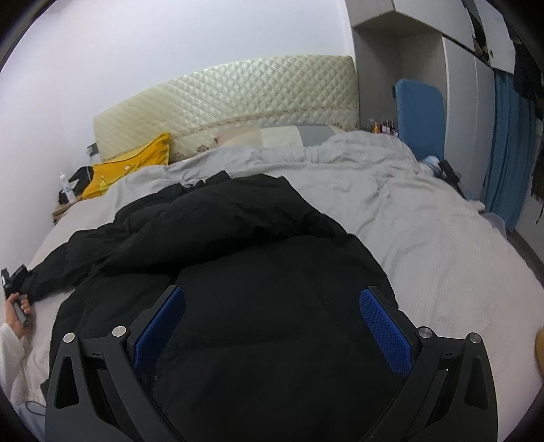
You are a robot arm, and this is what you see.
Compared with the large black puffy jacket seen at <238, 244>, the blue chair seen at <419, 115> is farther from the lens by 0.377 m.
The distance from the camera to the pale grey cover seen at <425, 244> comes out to 0.315 m.
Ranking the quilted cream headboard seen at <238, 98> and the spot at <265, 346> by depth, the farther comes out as the quilted cream headboard seen at <238, 98>.
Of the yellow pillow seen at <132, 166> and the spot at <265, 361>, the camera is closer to the spot at <265, 361>.
